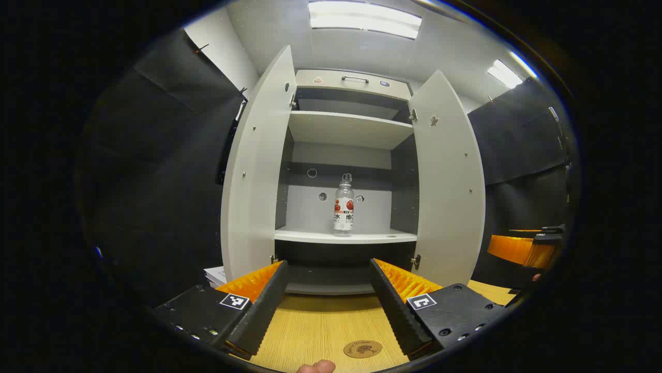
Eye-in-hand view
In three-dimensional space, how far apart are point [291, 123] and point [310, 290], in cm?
My estimate is 64.7 cm.
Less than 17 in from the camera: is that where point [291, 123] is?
No.
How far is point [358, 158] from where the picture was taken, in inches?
That's 28.7 in.
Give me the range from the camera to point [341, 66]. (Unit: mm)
Approximately 1529 mm.
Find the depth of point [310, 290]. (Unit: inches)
Point [310, 290] sits about 16.6 in away.
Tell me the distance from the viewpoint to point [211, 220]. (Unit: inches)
Roughly 31.1 in from the viewpoint.
